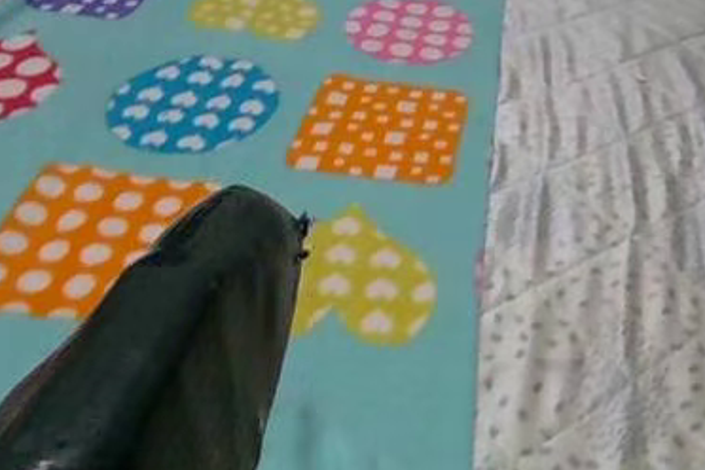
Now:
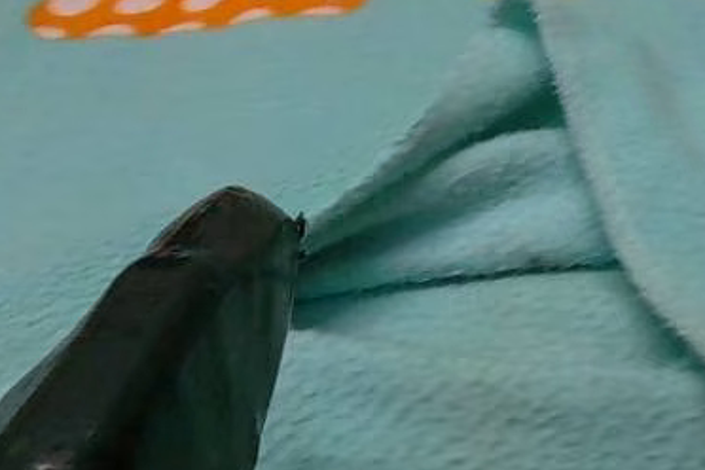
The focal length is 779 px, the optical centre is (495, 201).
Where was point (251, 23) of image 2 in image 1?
hidden
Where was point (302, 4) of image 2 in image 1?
hidden
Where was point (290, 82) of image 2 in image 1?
hidden
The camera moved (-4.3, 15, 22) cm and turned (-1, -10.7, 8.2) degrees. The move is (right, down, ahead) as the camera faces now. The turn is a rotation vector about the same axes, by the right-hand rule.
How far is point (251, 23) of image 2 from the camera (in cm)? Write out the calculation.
In image 1: hidden, so can't triangulate
Depth by eye ≈ 27.6 cm
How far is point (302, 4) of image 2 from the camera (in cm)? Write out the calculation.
In image 1: hidden, so can't triangulate
Depth by eye ≈ 28.2 cm
